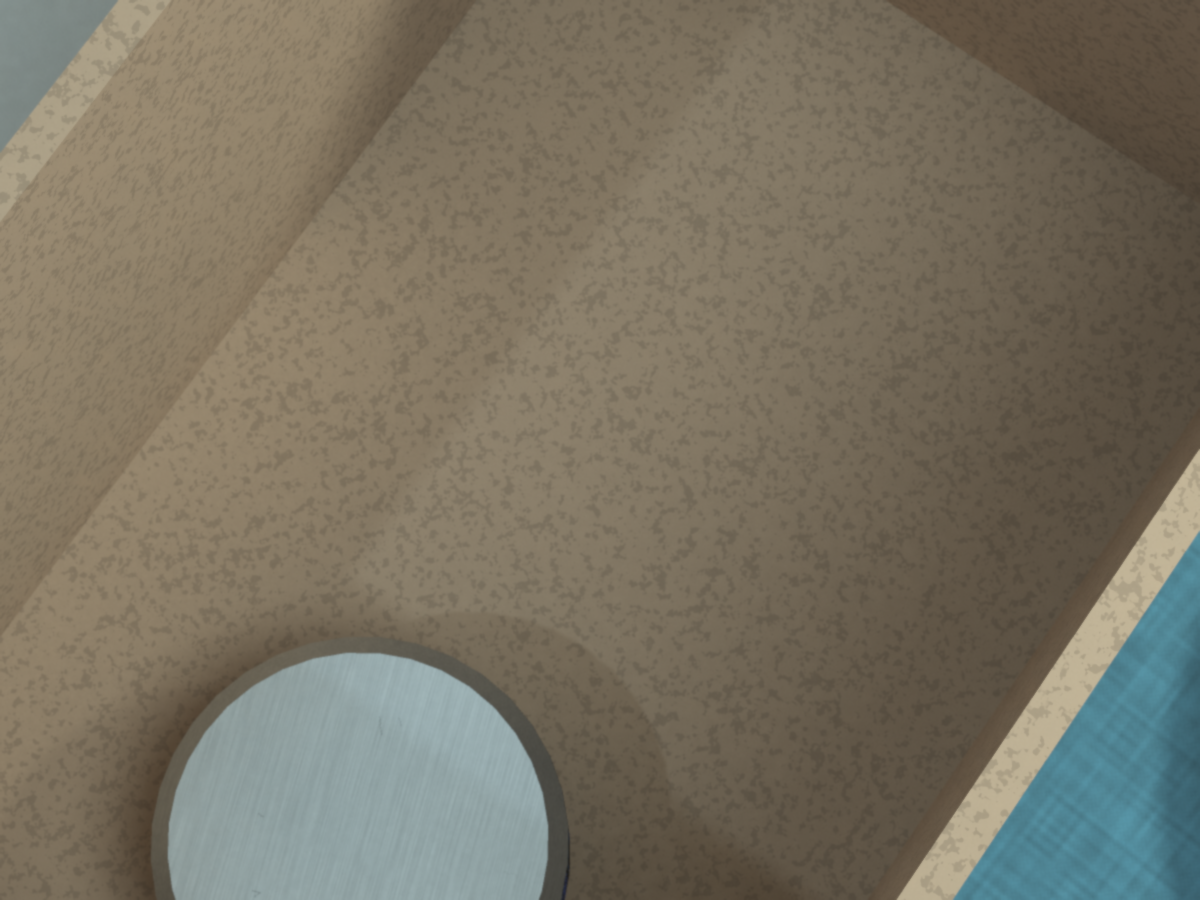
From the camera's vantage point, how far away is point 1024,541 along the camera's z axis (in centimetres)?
67.9

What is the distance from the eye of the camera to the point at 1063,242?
694 mm

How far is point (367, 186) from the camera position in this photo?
697mm

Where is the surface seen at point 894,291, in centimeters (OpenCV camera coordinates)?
(6.5, -3.5, 69.1)

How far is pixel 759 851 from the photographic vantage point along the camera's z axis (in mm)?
664

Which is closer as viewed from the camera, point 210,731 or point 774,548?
point 210,731

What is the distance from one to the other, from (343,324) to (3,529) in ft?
0.32

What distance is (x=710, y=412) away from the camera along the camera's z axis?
26.98 inches

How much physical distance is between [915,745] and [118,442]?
18.2 centimetres

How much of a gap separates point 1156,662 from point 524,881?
0.491 ft

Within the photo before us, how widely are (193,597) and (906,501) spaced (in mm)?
157

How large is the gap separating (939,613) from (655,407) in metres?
0.08

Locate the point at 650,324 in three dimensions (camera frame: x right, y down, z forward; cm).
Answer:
(1.1, -2.8, 69.0)

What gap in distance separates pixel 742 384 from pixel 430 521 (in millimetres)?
75

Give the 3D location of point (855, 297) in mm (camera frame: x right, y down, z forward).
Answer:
(57, -34, 691)

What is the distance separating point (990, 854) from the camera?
0.67 meters

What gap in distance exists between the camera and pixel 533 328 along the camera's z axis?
690 mm

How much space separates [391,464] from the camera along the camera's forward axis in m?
0.68

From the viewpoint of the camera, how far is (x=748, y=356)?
68.8cm

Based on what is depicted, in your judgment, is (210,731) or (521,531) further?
(521,531)
